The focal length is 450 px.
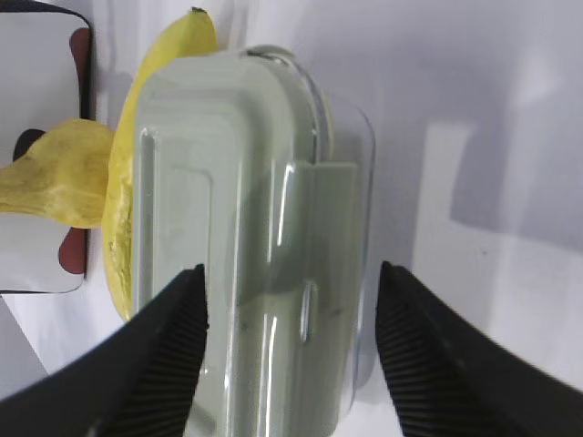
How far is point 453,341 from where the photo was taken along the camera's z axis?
81 mm

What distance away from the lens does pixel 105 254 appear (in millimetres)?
274

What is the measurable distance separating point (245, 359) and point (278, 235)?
0.131 ft

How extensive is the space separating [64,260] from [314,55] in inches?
11.97

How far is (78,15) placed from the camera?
36.0 cm

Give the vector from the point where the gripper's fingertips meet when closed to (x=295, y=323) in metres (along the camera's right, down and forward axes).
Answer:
(0.002, 0.009, 0.006)

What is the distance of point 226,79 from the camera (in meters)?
0.137

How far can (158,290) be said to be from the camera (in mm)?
174

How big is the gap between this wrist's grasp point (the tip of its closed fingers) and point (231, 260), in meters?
0.023

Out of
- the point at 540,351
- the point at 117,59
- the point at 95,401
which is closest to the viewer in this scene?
the point at 95,401

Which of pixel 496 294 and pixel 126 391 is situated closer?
pixel 126 391

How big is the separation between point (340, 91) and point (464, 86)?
0.052 metres

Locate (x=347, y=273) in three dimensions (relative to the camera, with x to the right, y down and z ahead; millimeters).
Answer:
(17, 23, 142)

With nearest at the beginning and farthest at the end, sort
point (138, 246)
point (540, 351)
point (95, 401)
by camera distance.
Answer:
1. point (95, 401)
2. point (540, 351)
3. point (138, 246)

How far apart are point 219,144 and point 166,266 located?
0.058 metres

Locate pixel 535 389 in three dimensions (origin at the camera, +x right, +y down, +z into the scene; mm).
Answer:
(35, 27, 66)

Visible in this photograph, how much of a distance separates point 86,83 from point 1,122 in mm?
73

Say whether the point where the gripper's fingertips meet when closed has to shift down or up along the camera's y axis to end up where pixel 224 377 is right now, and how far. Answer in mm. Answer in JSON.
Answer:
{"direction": "down", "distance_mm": 29}

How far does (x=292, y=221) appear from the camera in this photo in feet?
0.404

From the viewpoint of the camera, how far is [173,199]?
6.32 inches

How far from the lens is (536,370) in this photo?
0.072 m

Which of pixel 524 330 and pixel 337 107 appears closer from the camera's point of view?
pixel 524 330

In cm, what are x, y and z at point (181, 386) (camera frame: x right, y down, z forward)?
(-2.4, 4.0, 9.8)

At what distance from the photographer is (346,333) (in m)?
0.145

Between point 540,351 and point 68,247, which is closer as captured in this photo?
point 540,351

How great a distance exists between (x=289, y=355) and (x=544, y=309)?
7.4 centimetres

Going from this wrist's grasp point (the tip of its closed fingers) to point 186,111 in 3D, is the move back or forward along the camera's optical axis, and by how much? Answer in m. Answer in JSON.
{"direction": "forward", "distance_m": 0.028}
